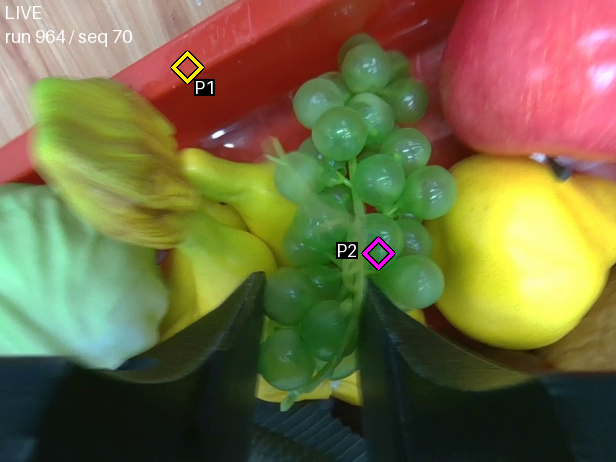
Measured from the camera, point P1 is 13.9 cm away.
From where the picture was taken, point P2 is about 12.8 cm away.
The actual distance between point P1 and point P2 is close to 8.8 cm.
